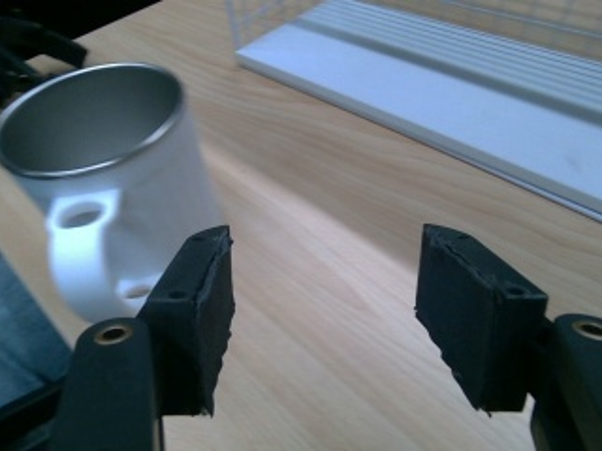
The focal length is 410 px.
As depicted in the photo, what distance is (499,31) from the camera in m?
0.397

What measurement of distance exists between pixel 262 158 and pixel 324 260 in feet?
0.342

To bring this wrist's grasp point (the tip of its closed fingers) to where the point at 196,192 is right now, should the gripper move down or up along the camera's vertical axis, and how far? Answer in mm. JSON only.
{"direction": "up", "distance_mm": 23}

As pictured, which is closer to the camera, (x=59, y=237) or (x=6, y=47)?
(x=59, y=237)

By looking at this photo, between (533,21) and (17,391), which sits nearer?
(17,391)

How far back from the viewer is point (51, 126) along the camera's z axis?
7.72 inches

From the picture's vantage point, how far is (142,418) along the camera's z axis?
0.050 meters

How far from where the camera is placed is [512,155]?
27.1cm

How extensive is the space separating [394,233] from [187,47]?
0.320 meters

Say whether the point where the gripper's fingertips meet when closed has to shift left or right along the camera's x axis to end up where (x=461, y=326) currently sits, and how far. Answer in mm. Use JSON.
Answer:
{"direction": "right", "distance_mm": 26}

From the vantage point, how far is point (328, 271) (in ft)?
0.784

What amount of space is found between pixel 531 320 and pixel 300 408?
5.69 inches

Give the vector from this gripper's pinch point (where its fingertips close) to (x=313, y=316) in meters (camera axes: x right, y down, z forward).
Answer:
(0.000, 0.043, 0.109)

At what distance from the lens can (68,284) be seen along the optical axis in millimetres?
148

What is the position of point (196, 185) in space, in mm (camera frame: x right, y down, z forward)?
(-52, -20, 204)

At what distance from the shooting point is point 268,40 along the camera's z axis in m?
0.396

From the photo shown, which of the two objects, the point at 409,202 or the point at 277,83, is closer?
the point at 409,202

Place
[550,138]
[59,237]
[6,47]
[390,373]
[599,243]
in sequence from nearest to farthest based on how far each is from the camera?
[59,237]
[390,373]
[599,243]
[550,138]
[6,47]

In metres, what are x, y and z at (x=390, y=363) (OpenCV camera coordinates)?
(0.044, 0.068, 0.202)

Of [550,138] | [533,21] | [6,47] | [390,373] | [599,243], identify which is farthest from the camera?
[533,21]

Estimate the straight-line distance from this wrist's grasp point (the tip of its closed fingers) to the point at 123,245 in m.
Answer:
0.103

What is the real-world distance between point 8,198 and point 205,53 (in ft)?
0.767

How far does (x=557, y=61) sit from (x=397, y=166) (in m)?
0.174

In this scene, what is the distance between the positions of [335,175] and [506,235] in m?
0.115

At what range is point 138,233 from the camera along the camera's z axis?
0.181 meters

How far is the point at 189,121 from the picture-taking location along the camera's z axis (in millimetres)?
186

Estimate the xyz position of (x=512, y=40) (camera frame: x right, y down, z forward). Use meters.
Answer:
(0.187, -0.164, 0.364)
